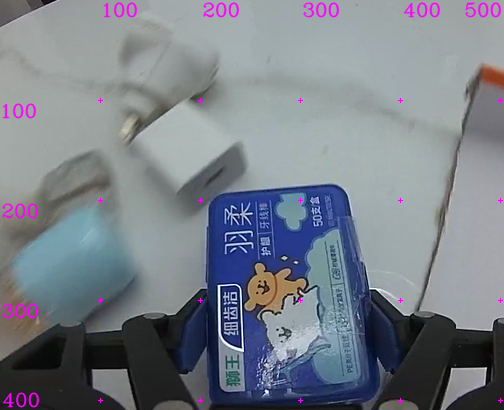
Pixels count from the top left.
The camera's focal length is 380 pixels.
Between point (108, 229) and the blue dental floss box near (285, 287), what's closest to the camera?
the blue dental floss box near (285, 287)
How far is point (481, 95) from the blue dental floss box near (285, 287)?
13.7 cm
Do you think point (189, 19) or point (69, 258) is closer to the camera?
point (69, 258)
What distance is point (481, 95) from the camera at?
16.2 cm
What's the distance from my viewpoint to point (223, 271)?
12.9 cm
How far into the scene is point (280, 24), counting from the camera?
26.7 cm
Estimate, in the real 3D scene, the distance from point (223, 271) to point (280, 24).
21.1 cm
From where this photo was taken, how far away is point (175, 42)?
20.7 cm
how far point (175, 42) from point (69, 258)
13.3 cm
